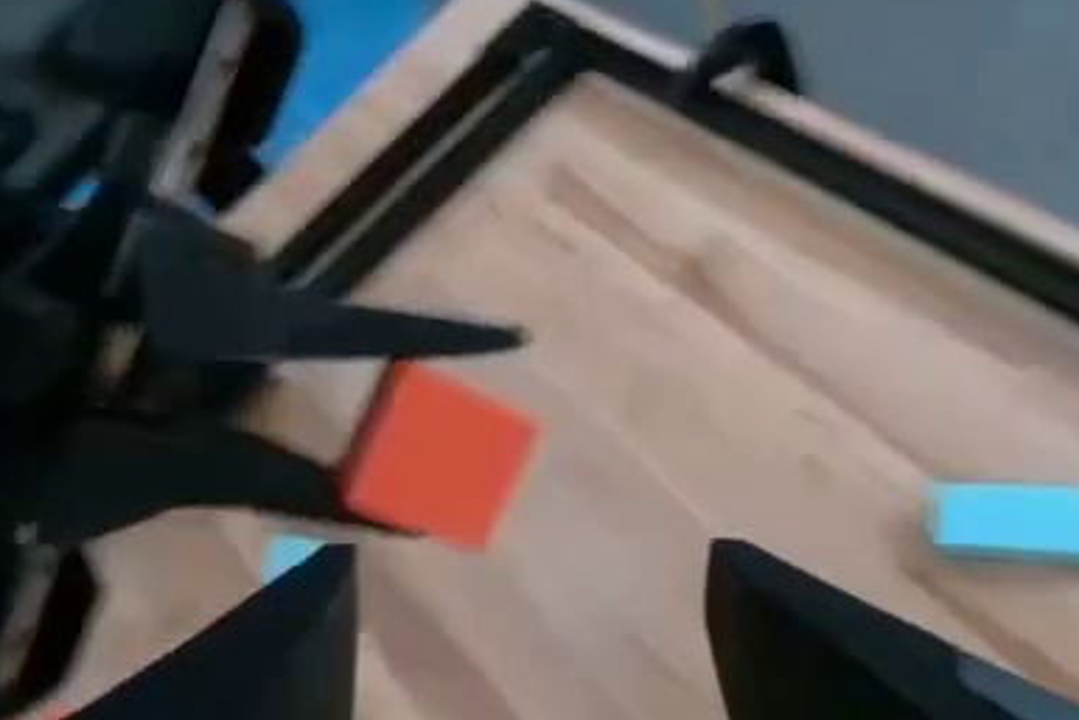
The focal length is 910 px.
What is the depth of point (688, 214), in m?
0.560
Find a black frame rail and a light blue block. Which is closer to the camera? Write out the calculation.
Black frame rail: pixel (542, 51), depth ≈ 66.4 cm
Light blue block: pixel (996, 519), depth ≈ 38.7 cm
Depths: 38.7 < 66.4
Closer to the camera: light blue block
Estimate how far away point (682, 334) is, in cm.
52.6
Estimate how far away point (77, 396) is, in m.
0.192
